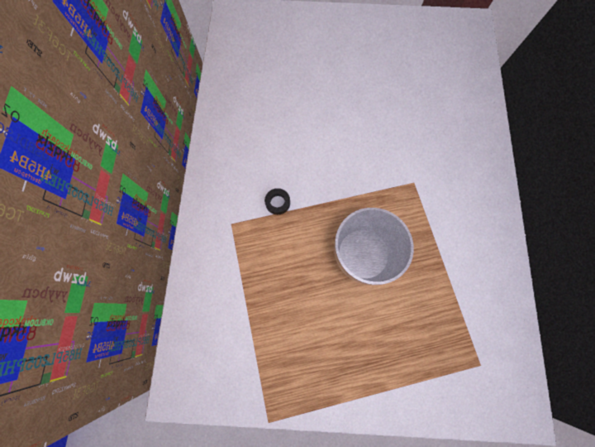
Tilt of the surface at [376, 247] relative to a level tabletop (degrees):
0
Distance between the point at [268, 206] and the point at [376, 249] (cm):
25
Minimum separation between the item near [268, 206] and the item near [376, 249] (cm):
12
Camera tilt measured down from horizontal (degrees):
74
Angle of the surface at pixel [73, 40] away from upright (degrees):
0
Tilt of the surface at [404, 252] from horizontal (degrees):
85
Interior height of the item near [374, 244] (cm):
9
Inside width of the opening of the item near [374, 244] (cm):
13
